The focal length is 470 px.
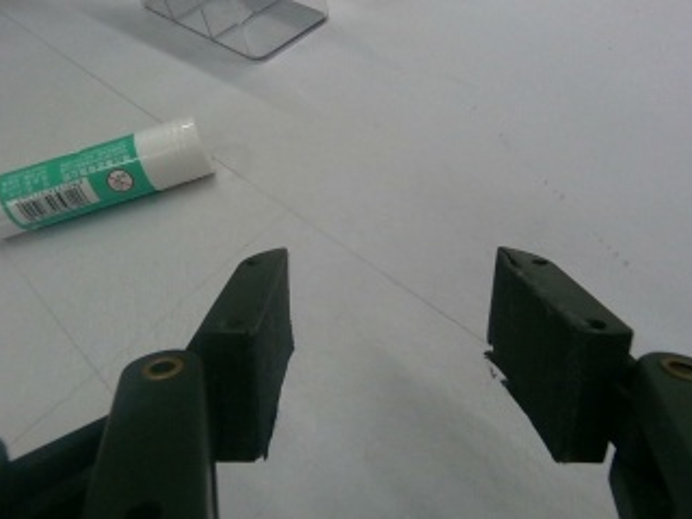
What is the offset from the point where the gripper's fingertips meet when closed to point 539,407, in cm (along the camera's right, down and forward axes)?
(2.4, 2.0, -3.1)

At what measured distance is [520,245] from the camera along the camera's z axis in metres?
0.172

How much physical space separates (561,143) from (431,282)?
0.294ft

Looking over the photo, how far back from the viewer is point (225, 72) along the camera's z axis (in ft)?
0.845

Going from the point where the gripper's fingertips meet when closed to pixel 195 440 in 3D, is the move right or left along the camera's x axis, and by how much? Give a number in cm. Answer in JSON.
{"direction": "left", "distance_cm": 2.7}

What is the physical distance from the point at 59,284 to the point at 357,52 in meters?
0.184

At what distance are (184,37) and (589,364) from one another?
0.296m

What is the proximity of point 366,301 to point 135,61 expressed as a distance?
216 mm

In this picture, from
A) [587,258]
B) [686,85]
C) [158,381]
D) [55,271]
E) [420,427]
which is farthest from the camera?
[686,85]

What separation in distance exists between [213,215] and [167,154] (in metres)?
0.030

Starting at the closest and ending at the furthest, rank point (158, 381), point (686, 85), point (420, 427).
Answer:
point (158, 381) < point (420, 427) < point (686, 85)

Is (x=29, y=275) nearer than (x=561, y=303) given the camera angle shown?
No

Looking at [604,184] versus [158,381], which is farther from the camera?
[604,184]

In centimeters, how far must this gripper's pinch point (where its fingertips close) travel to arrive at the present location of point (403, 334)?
5.0

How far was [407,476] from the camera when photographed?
13.2cm

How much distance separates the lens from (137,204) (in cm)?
20.6

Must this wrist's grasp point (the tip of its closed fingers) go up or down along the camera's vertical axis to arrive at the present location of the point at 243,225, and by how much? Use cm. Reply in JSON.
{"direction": "up", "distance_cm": 2.0}

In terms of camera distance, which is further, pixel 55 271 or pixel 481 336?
pixel 55 271

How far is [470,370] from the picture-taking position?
0.148m

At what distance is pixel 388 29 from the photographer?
264 millimetres

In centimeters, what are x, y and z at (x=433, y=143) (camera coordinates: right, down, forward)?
(3.9, -5.1, 20.7)

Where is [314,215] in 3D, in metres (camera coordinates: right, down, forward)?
(-0.013, -0.018, 0.191)

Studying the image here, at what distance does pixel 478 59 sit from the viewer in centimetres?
23.8

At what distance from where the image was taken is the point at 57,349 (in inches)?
6.64

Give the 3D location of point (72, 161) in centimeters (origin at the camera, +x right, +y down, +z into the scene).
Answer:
(-11.0, -4.0, 18.9)

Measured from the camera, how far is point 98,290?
7.15 inches

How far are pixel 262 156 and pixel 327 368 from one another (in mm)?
107
